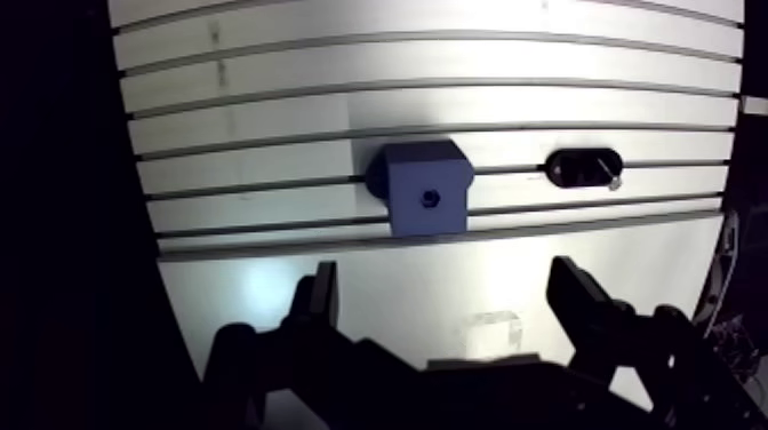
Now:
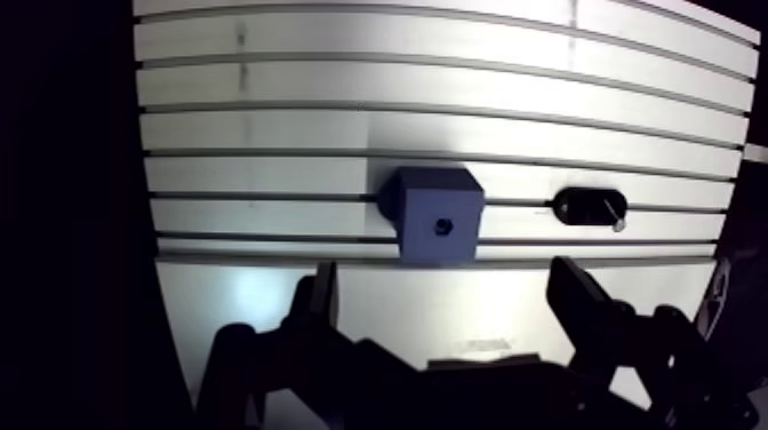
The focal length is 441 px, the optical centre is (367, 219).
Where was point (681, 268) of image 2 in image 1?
[687, 224]
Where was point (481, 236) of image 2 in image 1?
[472, 207]
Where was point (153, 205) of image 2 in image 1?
[150, 207]
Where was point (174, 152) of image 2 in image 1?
[164, 154]
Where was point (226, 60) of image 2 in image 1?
[204, 59]
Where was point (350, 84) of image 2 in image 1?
[325, 68]
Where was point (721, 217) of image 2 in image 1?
[724, 169]
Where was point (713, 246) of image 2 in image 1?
[719, 199]
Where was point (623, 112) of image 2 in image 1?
[607, 69]
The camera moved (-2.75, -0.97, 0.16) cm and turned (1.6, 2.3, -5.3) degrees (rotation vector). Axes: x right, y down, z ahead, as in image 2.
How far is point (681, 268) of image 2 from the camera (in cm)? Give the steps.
In image 1: (687, 224)
Lens distortion: too large to triangulate
Estimated depth ≈ 51.8 cm
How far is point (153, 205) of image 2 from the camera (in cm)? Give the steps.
In image 1: (150, 207)
Lens distortion: too large to triangulate
Estimated depth ≈ 46.7 cm
